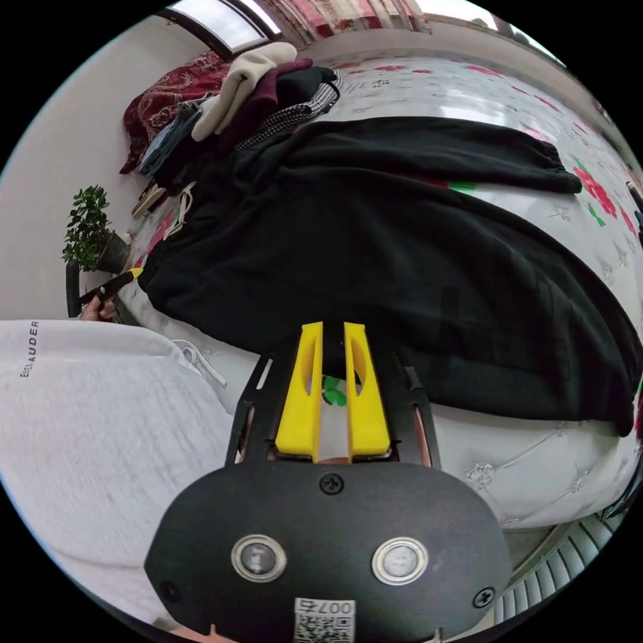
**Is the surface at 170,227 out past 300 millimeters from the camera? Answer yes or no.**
Yes

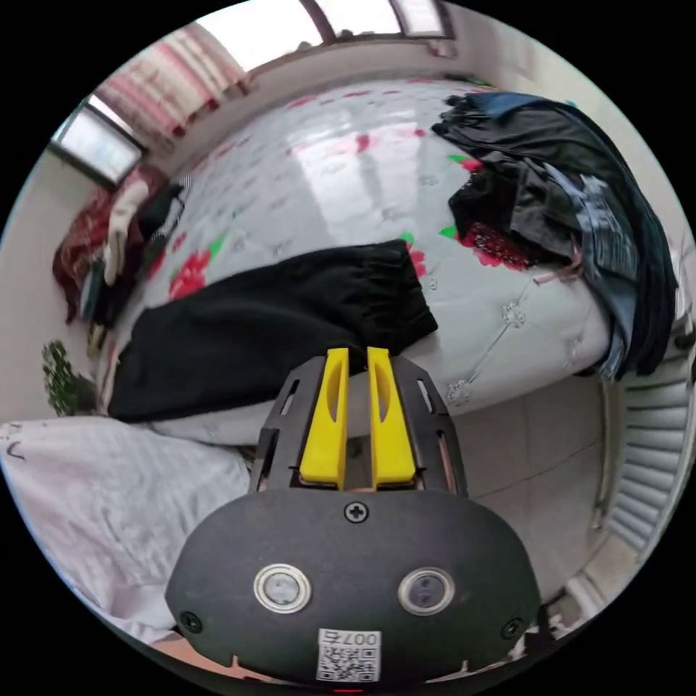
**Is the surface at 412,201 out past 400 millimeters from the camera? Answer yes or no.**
No

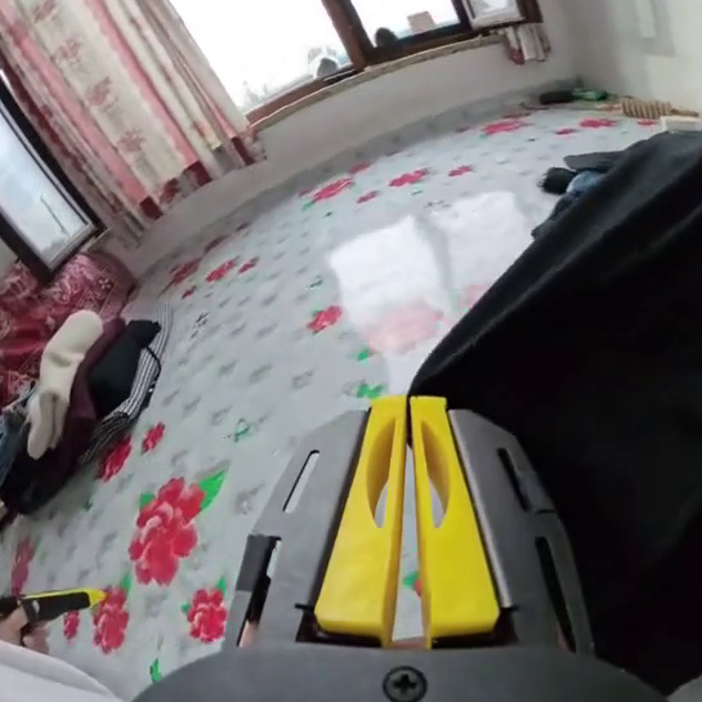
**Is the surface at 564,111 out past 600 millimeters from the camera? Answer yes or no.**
Yes

